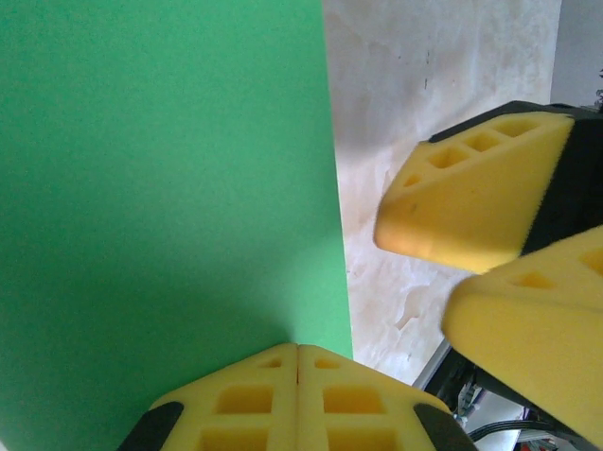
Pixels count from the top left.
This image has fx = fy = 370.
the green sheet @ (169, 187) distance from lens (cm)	6
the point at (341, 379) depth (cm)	7
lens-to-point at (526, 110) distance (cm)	12
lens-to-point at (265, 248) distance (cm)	8
